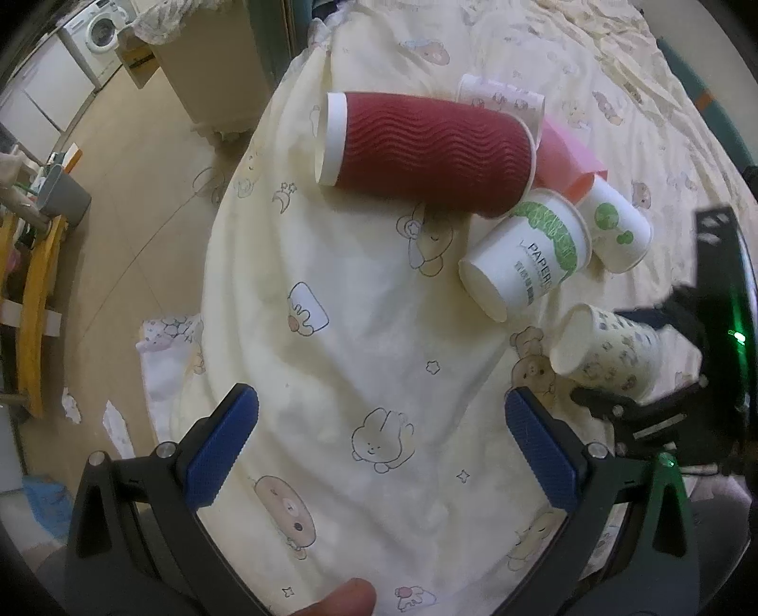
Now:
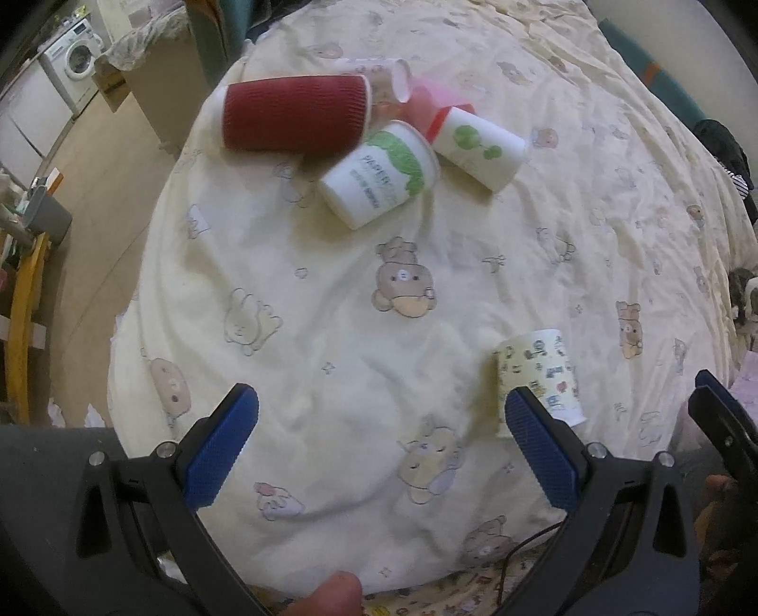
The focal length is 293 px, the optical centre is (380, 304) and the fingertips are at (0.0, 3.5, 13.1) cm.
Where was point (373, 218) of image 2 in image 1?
[520, 311]
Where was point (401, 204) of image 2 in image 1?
[543, 294]
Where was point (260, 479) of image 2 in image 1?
[399, 585]
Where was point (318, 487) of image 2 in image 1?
[448, 579]
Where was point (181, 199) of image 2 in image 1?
[259, 245]
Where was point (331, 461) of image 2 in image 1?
[461, 559]
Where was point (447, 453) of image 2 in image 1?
[545, 531]
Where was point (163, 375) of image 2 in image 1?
[275, 498]
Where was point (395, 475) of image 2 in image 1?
[506, 555]
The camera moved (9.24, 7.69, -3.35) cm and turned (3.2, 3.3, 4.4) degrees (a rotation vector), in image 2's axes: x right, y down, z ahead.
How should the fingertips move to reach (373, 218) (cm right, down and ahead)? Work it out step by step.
Same point in image 1: (520, 311)
Lens distortion: too large to triangulate
Estimated depth ≈ 22.9 cm
Right of the camera ≈ -0.6 cm
Down from the camera ≈ -6.9 cm
Offset = (right, down, depth) - fingertips = (-0.6, -6.9, 22.9) - (0.0, 3.5, 13.1) = (-0.6, -10.4, 9.8) cm
Between the fingers? no
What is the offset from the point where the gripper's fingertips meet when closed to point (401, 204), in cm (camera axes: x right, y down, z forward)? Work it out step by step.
Same point in image 1: (543, 294)
Lens distortion: too large to triangulate
Estimated depth ≈ 25.5 cm
Right of the camera ≈ 1.8 cm
Down from the camera ≈ -9.0 cm
Offset = (right, down, depth) - fingertips = (1.8, -9.0, 25.5) - (0.0, 3.5, 13.1) = (1.8, -12.5, 12.4) cm
Between the fingers? no
